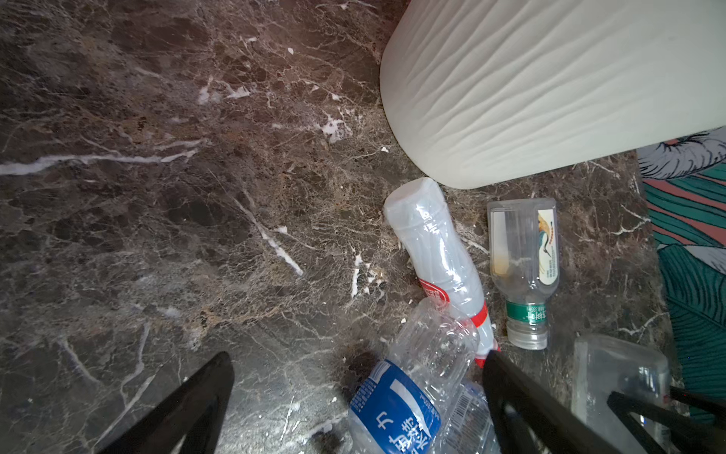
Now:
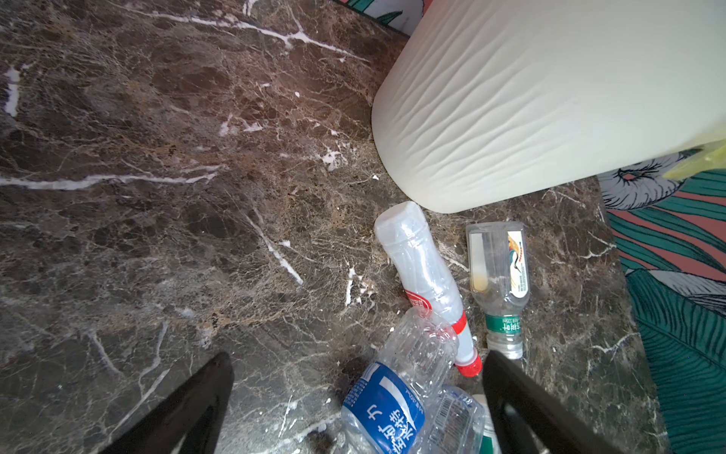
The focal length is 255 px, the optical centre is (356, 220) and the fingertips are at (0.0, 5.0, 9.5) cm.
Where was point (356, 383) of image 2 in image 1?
[364, 383]
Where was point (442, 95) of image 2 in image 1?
[467, 46]
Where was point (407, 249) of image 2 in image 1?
[422, 234]
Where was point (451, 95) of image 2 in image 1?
[478, 45]
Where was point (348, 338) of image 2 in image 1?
[354, 332]
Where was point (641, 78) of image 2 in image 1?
out of view
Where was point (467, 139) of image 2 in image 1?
[497, 101]
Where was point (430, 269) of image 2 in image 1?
[449, 256]
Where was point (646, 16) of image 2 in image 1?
out of view
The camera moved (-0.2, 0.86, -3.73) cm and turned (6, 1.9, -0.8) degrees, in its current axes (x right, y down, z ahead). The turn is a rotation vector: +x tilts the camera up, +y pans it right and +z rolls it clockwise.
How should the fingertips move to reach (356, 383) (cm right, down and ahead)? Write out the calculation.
In image 1: (364, 383)
Lens distortion: small
Corrected for the turn = (364, 383) rotated by (-6, -1.9, 0.8) degrees = (353, 423)
Disparity in y = 423 − 383 = 40 px
Pixels from centre = 423 − 220 = 203 px
Depth = (focal length × move down − pixels from centre × move ahead) / disparity = (255 × 0.86 − 203 × (-3.73)) / 40 = (219.3 − (-757.19)) / 40 = 976.49 / 40 = 24.4 cm
Right of the camera ≈ 0.0 cm
Down from the camera ≈ 14.6 cm
From the fingertips = (right, down, depth) − fingertips = (0.0, 14.6, 24.4) − (0.0, 5.0, 9.5) = (0.0, 9.6, 14.9) cm
Between the fingers? no
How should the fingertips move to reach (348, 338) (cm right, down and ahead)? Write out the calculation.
In image 1: (354, 332)
Lens distortion: small
Corrected for the turn = (354, 332) rotated by (-6, -1.9, 0.8) degrees = (343, 366)
Disparity in y = 366 − 338 = 28 px
Pixels from centre = 366 − 220 = 146 px
Depth = (focal length × move down − pixels from centre × move ahead) / disparity = (255 × 0.86 − 146 × (-3.73)) / 28 = (219.3 − (-544.58)) / 28 = 763.88 / 28 = 27.3 cm
Right of the camera ≈ -0.9 cm
Down from the camera ≈ 11.8 cm
From the fingertips = (right, down, depth) − fingertips = (-0.9, 11.8, 27.3) − (0.0, 5.0, 9.5) = (-0.9, 6.8, 17.8) cm
Between the fingers? no
